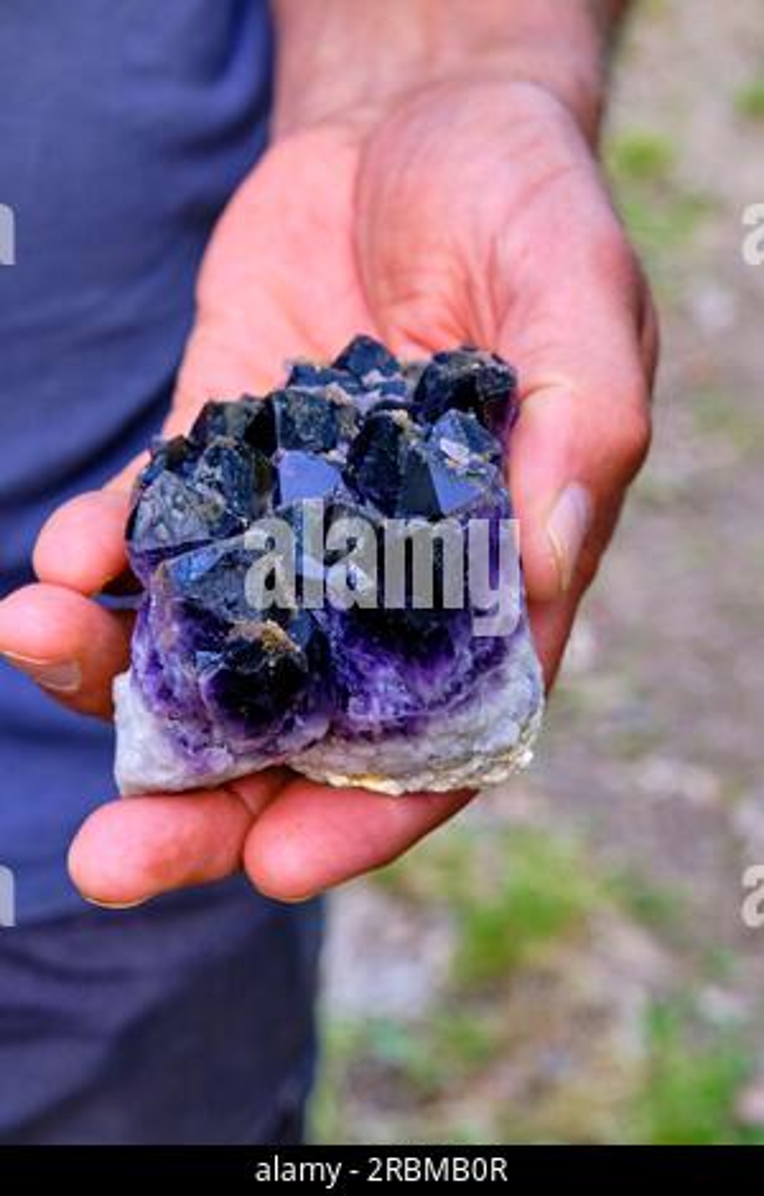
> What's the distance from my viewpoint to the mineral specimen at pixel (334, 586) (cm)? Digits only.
46.9
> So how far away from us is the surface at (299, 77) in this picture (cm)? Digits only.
60.5
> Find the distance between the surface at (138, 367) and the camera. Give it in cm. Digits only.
54.4
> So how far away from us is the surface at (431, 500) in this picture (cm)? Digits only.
47.0
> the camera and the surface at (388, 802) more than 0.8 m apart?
No.
